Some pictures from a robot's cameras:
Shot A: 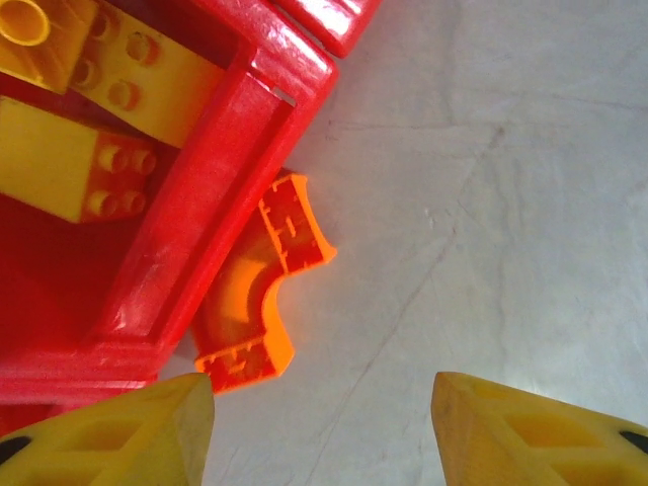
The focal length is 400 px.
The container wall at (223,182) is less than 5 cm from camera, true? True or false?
False
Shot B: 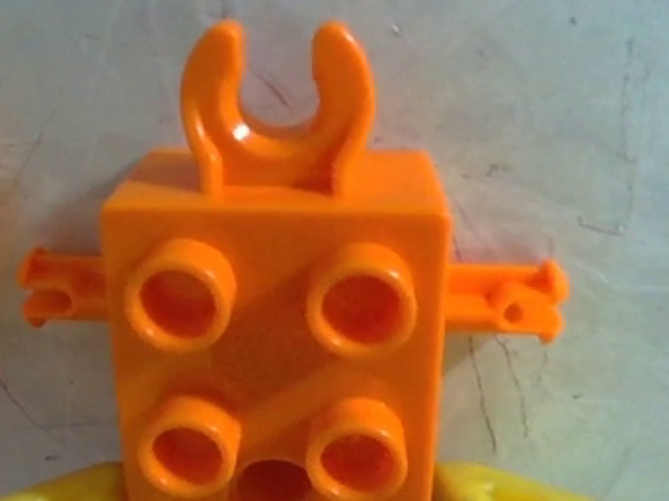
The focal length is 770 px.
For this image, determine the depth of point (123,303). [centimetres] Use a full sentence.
The range from the camera to point (123,303) is 6.9 cm.
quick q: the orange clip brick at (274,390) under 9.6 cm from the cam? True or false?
True
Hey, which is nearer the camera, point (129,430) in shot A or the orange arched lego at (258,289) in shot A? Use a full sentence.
Measured from the camera, the closer of point (129,430) in shot A and the orange arched lego at (258,289) in shot A is point (129,430) in shot A.
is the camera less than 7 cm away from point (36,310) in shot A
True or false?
False
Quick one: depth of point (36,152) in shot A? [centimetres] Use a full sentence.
The z-distance from the camera to point (36,152) in shot A is 12.9 cm.
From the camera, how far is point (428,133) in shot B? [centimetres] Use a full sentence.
From where the picture was taken, point (428,133) in shot B is about 8.4 cm away.
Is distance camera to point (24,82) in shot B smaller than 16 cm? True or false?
True
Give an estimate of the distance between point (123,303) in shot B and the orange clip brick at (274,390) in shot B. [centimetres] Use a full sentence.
A string stretched from point (123,303) in shot B to the orange clip brick at (274,390) in shot B would measure 1.7 cm.
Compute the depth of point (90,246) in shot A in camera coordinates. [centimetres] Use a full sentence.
Point (90,246) in shot A lies at roughly 14.5 cm from the camera.
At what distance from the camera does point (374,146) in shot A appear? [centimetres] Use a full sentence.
The estimated depth of point (374,146) in shot A from the camera is 14.0 cm.
